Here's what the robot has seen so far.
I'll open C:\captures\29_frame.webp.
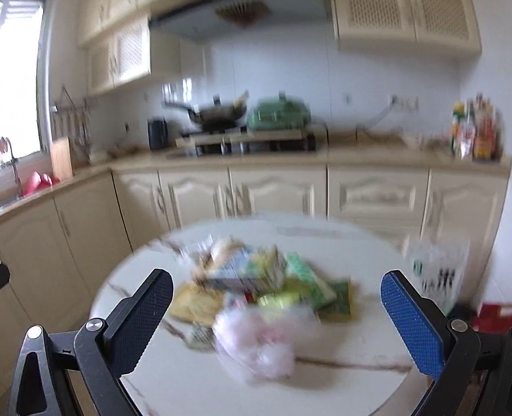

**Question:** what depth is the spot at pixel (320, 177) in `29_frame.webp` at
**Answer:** 35.9 inches

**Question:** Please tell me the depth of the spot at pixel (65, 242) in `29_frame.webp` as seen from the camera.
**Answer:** 39.6 inches

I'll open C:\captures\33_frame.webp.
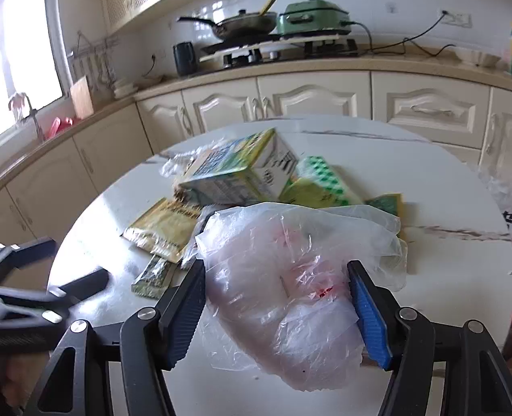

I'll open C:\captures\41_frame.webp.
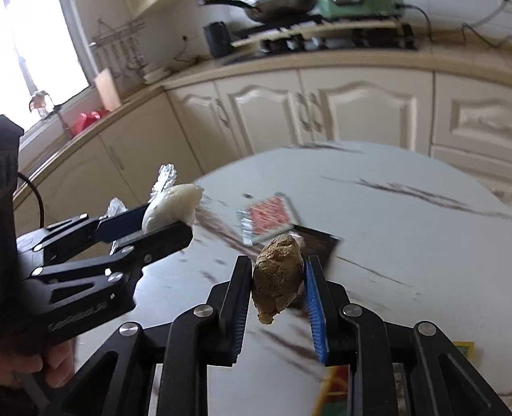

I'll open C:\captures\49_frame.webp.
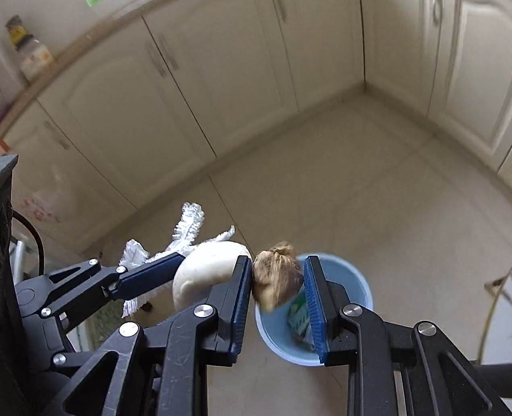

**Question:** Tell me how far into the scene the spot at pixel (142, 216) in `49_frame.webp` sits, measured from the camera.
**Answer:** 41.7 inches

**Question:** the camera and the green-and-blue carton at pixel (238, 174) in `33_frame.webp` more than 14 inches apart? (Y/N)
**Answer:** N

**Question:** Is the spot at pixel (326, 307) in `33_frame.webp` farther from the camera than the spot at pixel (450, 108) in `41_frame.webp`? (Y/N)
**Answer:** N

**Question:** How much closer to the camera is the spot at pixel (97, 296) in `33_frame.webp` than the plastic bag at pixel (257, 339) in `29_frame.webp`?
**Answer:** 2.5 inches

